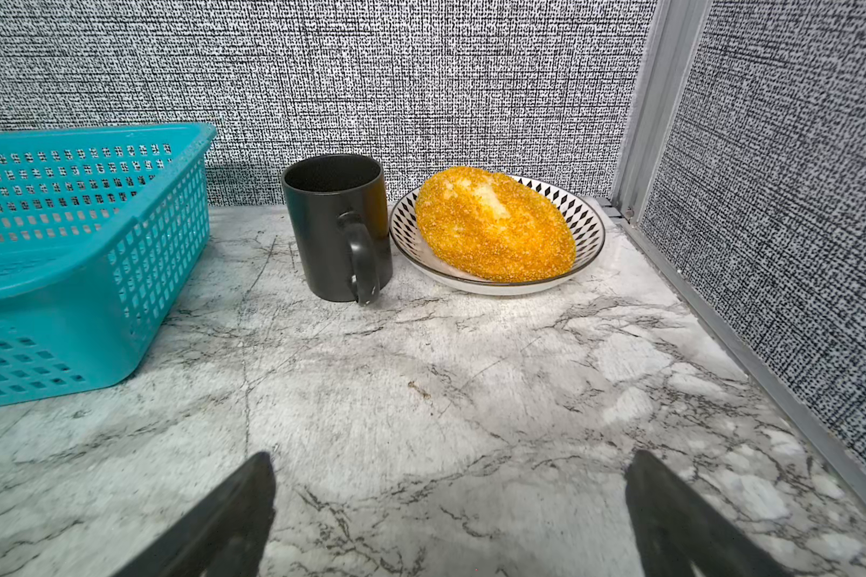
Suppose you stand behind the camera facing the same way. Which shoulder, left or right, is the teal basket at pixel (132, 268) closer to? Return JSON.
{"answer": "left"}
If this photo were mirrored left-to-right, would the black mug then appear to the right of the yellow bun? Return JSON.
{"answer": "yes"}
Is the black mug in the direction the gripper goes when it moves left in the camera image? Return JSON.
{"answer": "yes"}
